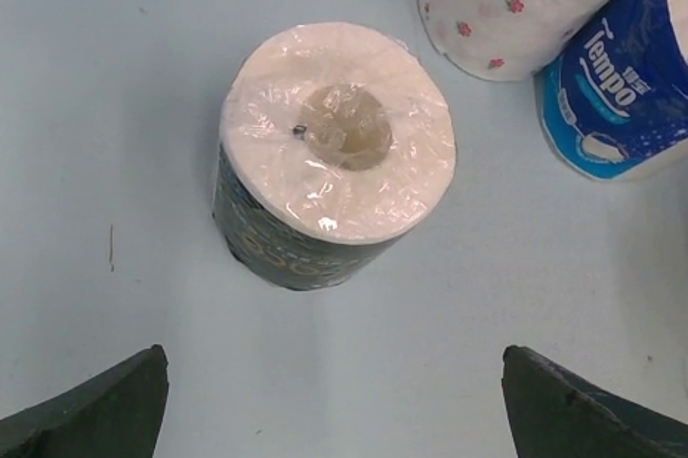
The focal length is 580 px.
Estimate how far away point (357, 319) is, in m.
0.328
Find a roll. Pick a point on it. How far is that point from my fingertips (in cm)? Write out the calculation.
Where the fingertips would meet: at (332, 356), depth ≈ 14.9 cm
Roll: at (339, 142), depth ≈ 23.6 cm
Forward = object depth - fingertip depth = 23.6 - 14.9 = 8.7 cm
Right of the fingertips ≈ 0.2 cm
Down from the fingertips ≈ -7.7 cm
Straight-line distance = √(forward² + right² + down²) = √(8.7² + 0.2² + (-7.7)²) = 11.6 cm
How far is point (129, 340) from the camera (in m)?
0.294
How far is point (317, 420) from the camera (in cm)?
31.1
